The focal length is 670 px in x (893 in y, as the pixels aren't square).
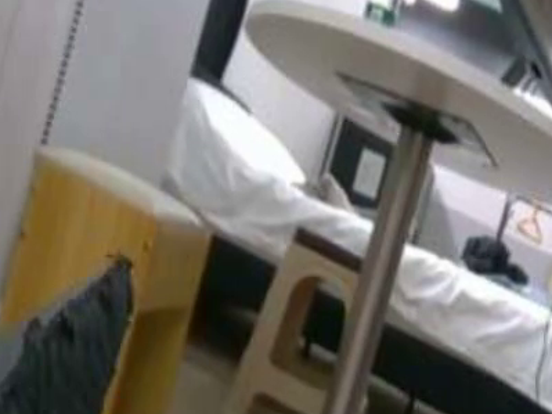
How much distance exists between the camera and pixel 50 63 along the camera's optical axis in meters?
1.386

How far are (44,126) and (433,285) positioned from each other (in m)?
1.484

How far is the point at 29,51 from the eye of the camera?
140.0cm

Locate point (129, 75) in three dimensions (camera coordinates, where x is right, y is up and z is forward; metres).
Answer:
(-0.327, 0.219, 1.599)

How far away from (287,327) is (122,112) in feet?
2.519

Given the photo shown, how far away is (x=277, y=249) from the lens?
8.401 feet

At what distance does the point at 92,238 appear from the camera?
120.0 centimetres

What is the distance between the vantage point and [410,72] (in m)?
1.086

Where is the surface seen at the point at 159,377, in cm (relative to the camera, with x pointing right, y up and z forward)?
(-24.7, -27.8, 146.7)

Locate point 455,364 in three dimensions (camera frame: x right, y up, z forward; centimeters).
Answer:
(66.0, -43.5, 238.4)

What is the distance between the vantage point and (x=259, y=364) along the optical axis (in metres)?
2.074

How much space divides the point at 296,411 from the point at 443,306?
67.4 centimetres

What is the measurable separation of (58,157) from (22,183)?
0.208m

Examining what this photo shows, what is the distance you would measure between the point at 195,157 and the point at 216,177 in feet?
0.379

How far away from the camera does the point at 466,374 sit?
237.5 centimetres

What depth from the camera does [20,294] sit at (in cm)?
120.4

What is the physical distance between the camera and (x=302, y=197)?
99.35 inches
